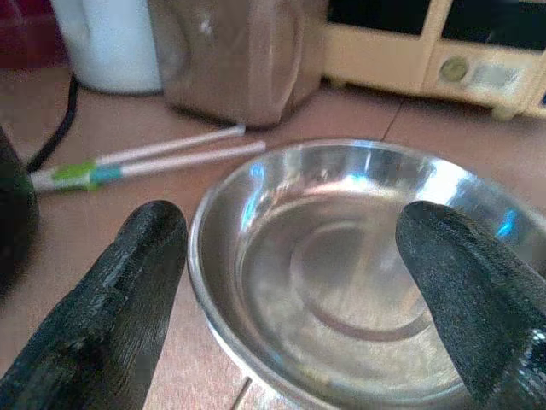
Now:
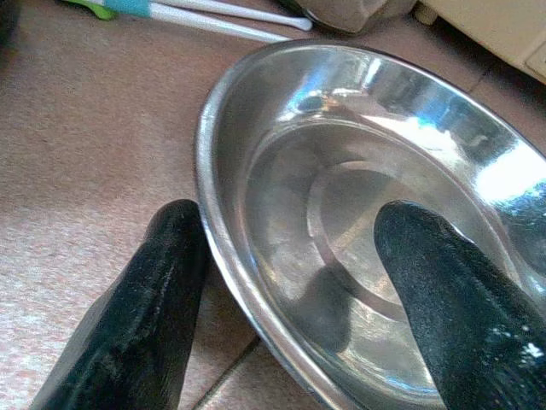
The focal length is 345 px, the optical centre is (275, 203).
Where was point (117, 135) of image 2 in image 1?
hidden
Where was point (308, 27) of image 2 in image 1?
[243, 133]
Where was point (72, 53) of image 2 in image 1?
[78, 221]
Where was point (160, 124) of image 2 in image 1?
hidden
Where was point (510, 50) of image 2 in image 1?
[406, 84]
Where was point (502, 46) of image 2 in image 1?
[399, 84]
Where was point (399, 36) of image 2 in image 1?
[320, 106]
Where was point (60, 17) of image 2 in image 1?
[65, 200]
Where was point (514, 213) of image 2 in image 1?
hidden
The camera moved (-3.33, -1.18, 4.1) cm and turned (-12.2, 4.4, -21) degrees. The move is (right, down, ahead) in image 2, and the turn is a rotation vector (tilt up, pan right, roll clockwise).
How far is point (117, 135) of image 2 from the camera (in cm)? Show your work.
Same point in image 1: hidden, so can't triangulate
Depth ≈ 12.6 cm
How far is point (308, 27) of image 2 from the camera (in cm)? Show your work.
Same point in image 1: (243, 133)
Lens distortion: small
Corrected for the turn = (243, 133) rotated by (12.2, -4.4, 21) degrees = (257, 40)
Shift in x = 257 - 308 = -51 px
Pixels from centre = 257 - 275 = -18 px
Depth = (focal length · move right - pixels from centre · move ahead) / shift = (345 · (-3.33) - (-18) · 4.1) / (-51) = (-1148.85 - (-73.8)) / (-51) = -1075.05 / (-51) = 21.1 cm
